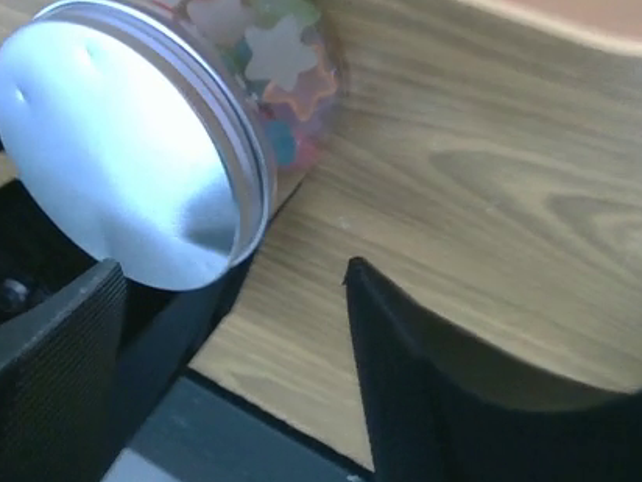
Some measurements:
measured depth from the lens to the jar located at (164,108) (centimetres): 13.8
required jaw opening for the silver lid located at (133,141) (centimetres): 7.7
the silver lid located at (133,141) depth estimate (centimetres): 14.8
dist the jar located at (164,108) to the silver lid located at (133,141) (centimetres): 1.5
